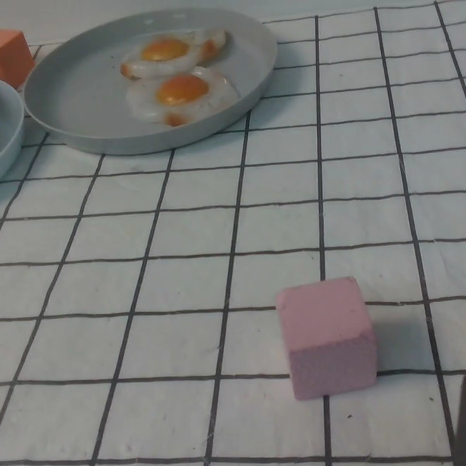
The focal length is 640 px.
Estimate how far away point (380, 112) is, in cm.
42.0
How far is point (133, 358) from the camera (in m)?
0.301
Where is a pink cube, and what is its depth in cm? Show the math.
Location: (322, 311)
Edges: (317, 282), (340, 392)
Apparent size = sqrt((340 - 317)^2 + (392 - 282)^2) = 112 px
Real size ≈ 4.7 cm
Depth = focal length * real size / apparent size = 640 * 4.7 / 112 = 26.9 cm
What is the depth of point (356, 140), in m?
0.401
